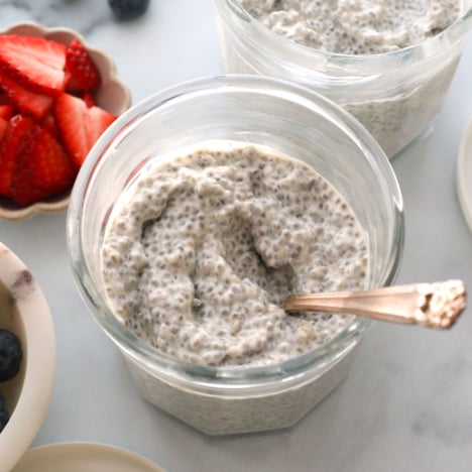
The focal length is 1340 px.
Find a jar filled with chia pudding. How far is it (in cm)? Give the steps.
Position in the image: (234, 247)
Endpoints: (213, 432), (249, 75)
Apparent size = sqrt((249 - 213)^2 + (432 - 75)^2) = 359 px
Physical size ≈ 9.5 cm
Distance = focal length * physical size / apparent size = 1340 * 9.5 / 359 = 35.5 cm
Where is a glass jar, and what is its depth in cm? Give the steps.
Position in the image: (279, 133)
Endpoints: (225, 433), (246, 76)
Apparent size = sqrt((246 - 225)^2 + (433 - 76)^2) = 358 px
Physical size ≈ 9.6 cm
Distance = focal length * physical size / apparent size = 1340 * 9.6 / 358 = 35.9 cm
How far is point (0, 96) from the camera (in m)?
0.417
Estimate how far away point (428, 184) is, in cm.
41.7
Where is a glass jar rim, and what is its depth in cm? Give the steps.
Position in the image: (154, 353)
Endpoints: (130, 356), (318, 96)
Apparent size = sqrt((318 - 130)^2 + (356 - 96)^2) = 321 px
Physical size ≈ 8.0 cm
Distance = focal length * physical size / apparent size = 1340 * 8.0 / 321 = 33.4 cm
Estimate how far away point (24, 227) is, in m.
0.409
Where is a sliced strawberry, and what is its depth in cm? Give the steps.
Position in the image: (37, 163)
Endpoints: (27, 117), (44, 199)
Apparent size = sqrt((44 - 27)^2 + (199 - 117)^2) = 84 px
Physical size ≈ 2.5 cm
Distance = focal length * physical size / apparent size = 1340 * 2.5 / 84 = 39.9 cm
